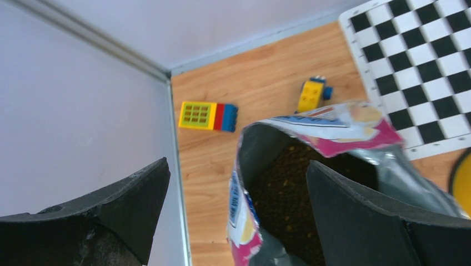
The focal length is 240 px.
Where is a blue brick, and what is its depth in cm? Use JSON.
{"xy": [229, 116], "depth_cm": 55.0}
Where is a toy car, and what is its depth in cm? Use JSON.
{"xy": [316, 92], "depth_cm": 43.6}
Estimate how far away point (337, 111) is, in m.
0.249
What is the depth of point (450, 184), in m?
0.417
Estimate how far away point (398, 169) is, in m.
0.215
